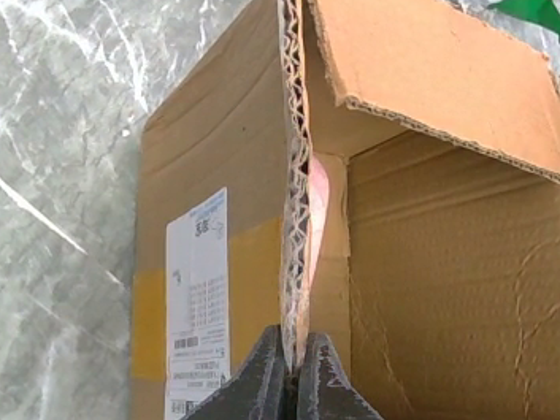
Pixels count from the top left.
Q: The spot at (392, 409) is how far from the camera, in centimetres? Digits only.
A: 35.7
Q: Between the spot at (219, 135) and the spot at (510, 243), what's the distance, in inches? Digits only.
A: 6.2
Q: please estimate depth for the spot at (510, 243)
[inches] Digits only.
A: 12.1
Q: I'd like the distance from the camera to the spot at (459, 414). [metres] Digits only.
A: 0.320
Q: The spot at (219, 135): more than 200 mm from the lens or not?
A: Yes
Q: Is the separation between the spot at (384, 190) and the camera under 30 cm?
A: No
